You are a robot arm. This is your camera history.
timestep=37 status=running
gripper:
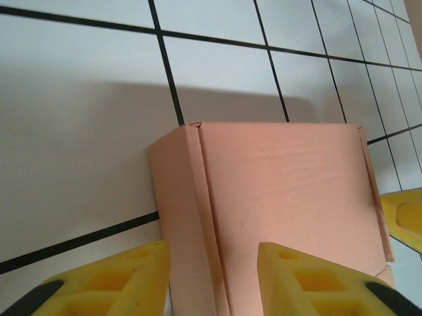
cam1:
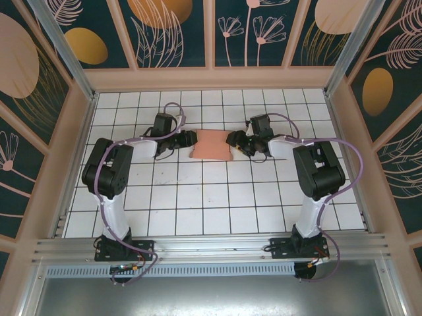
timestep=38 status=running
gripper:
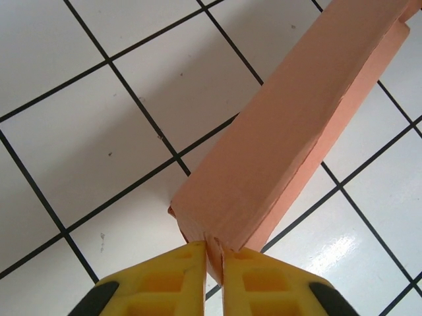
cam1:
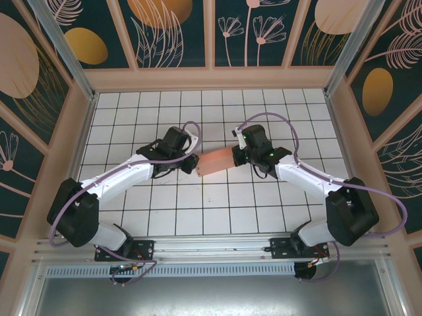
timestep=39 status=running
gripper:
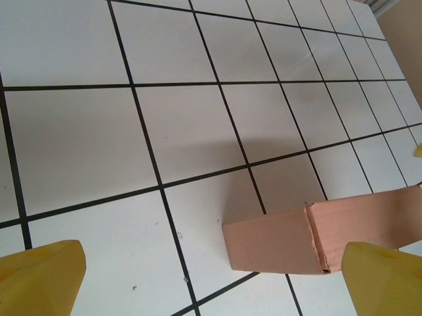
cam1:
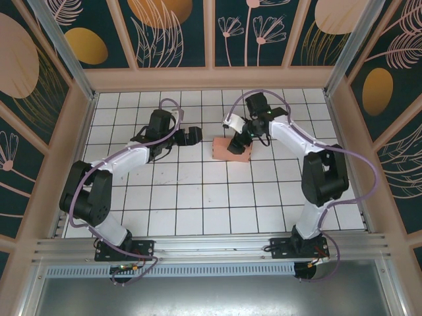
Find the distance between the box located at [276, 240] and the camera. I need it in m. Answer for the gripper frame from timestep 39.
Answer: It's roughly 0.181m from the lens.
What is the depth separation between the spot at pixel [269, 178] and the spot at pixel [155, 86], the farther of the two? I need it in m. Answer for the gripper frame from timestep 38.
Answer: It's 0.131m farther away.
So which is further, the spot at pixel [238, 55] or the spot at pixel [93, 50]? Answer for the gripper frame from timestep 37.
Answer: The more distant is the spot at pixel [238, 55].
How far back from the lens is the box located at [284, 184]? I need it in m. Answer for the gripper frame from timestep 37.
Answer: The depth is 0.125m.
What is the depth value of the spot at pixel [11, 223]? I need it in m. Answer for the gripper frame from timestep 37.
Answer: Estimated at 0.095m.
